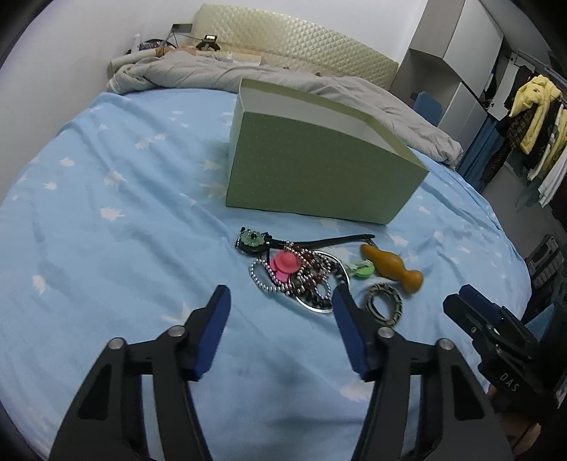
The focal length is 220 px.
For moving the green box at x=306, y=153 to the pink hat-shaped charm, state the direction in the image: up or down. down
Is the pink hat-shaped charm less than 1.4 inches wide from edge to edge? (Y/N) Y
